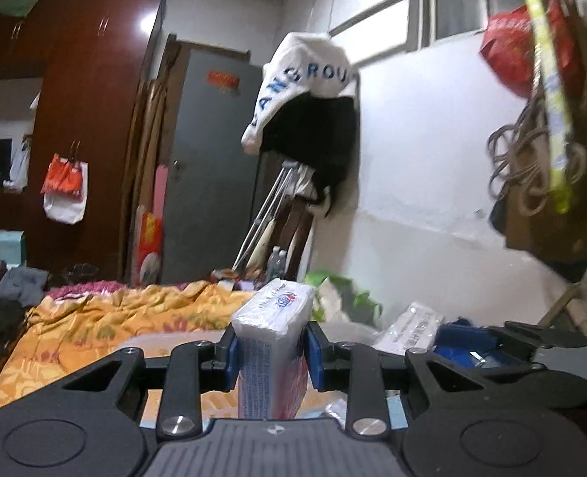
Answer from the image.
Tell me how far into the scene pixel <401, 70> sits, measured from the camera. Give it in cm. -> around 112.4 cm
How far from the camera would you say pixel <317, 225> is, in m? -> around 1.672 m
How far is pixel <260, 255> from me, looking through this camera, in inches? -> around 74.2 in
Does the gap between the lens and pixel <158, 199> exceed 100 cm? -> yes
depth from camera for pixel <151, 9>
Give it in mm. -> around 1792 mm
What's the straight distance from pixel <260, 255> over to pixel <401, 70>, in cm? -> around 125.6 cm
